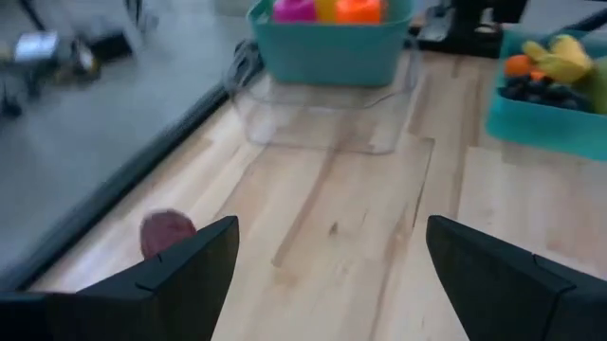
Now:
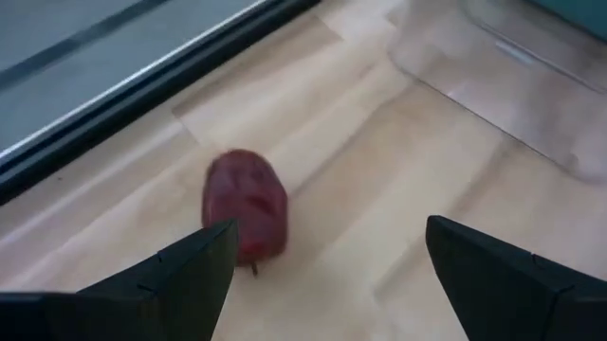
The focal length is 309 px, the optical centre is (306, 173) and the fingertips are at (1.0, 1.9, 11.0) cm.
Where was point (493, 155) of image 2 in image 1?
[325, 162]
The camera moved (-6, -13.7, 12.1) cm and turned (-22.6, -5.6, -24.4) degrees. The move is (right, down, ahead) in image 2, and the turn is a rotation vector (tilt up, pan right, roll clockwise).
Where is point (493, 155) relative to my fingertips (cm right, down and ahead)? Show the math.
Same point in image 1: (325, 162)
Lens distortion: small
With the camera's turn undone = (325, 162) rotated by (22.6, 5.6, 24.4) degrees = (389, 52)
Disparity in x = 389 - 493 = -104 px
Pixels from centre = 389 - 306 = 83 px
Depth = (focal length * move right - pixels from centre * move ahead) / disparity = (309 * (-6) - 83 * 12.1) / (-104) = (-1854 - 1004.3) / (-104) = -2858.3 / (-104) = 27.5 cm
Right of the camera: about 16.9 cm
Down from the camera: about -1.6 cm
From the fingertips = (right, down, depth) - fingertips = (16.9, -1.6, 27.5) - (1.0, 1.9, 11.0) = (15.9, -3.5, 16.5) cm
Would the fingertips close on that exact spot? no
